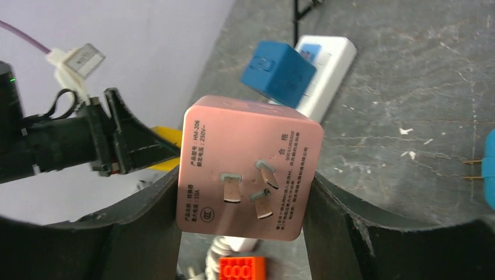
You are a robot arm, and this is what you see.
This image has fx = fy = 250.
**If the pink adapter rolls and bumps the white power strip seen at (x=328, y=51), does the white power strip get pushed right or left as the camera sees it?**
right

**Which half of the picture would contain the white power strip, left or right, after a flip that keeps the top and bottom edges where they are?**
left

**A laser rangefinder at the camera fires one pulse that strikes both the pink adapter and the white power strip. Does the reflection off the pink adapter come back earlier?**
yes

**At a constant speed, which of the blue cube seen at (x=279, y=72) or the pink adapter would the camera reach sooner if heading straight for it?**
the pink adapter

